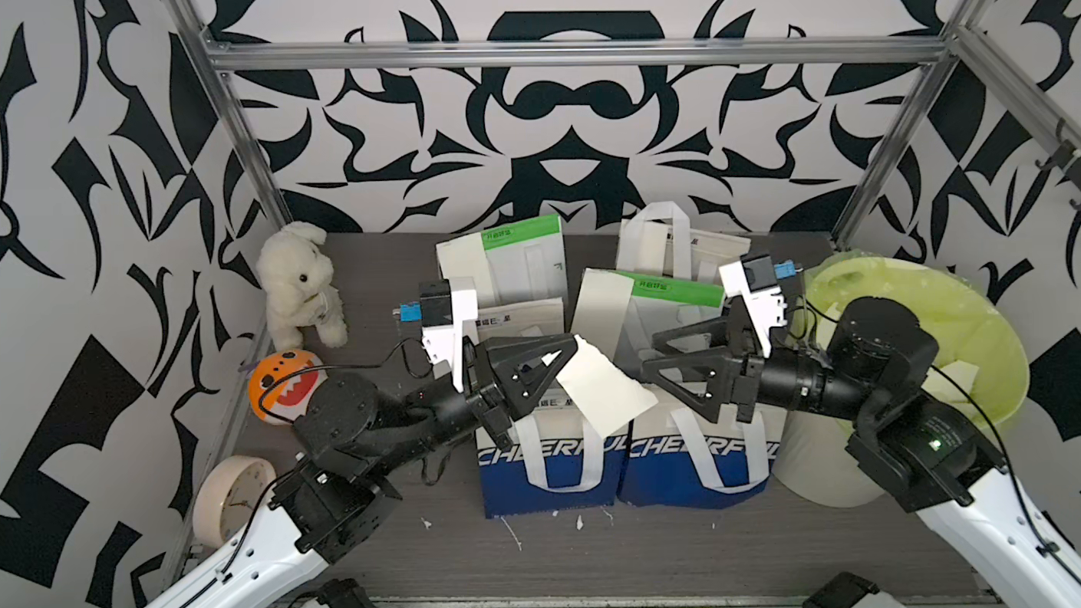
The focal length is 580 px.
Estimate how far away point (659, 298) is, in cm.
82.6
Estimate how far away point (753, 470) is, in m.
0.755
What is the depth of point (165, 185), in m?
0.878
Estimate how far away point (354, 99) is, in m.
1.038
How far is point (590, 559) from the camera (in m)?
0.828
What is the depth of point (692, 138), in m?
1.117
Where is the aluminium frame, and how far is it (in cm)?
(210, 54), 94.4 cm
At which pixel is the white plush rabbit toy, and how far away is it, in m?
(298, 273), 0.928 m
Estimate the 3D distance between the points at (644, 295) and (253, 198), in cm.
81.4
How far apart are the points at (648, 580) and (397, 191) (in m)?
0.854
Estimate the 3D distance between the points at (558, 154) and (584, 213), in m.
0.169
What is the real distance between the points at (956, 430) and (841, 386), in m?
0.087
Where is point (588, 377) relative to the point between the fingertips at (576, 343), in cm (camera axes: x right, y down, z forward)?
1.2, 3.2, 0.9
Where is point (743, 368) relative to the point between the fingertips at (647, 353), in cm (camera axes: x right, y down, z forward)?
7.4, 0.7, -5.8
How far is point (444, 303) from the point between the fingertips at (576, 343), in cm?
12.9
